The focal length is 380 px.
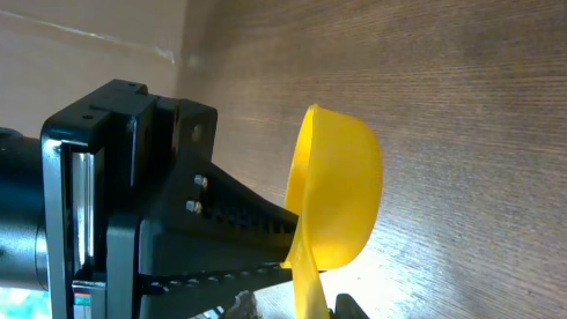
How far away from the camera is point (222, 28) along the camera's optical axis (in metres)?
0.576

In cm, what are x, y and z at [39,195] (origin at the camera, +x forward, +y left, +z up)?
(12.4, 7.9, -1.2)

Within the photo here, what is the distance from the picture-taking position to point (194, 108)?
182mm

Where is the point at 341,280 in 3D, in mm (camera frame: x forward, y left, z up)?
(294, -47, -96)

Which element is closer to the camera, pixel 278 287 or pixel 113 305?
pixel 113 305

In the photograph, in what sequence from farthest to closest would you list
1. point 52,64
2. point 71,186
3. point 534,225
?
point 52,64 → point 534,225 → point 71,186

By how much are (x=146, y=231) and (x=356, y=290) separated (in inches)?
8.05

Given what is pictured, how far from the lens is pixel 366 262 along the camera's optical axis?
0.899 feet

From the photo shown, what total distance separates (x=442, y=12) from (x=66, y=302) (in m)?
0.253

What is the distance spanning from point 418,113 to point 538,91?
0.245 feet

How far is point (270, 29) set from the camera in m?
0.444

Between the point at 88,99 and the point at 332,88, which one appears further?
the point at 332,88

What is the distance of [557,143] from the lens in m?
0.175

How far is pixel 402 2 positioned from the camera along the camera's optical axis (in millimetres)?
270

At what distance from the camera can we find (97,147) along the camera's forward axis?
0.112 m

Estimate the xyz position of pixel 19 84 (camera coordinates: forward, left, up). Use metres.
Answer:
(0.652, 0.446, 0.126)

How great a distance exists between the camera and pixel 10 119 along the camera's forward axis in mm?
650

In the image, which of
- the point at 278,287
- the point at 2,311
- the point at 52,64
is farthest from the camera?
the point at 2,311

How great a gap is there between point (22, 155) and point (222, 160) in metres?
0.396

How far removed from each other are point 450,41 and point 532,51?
0.172 feet

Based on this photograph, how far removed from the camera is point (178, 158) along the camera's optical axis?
154 mm

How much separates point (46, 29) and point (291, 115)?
529 millimetres
